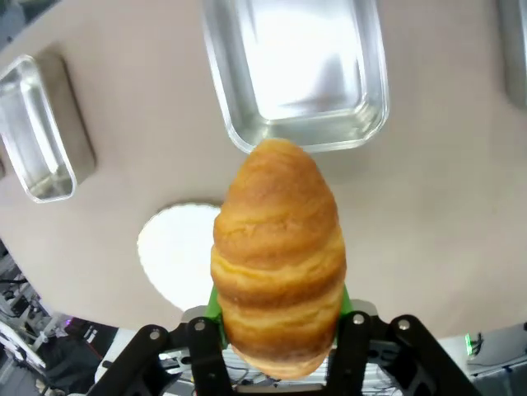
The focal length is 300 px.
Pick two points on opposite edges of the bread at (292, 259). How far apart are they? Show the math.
Physical span ≈ 4.9 cm
Edges: (211, 259), (345, 259)
Apparent span = 345 - 211 = 134 px
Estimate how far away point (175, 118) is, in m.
0.298
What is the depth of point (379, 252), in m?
0.337
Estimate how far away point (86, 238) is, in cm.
43.6
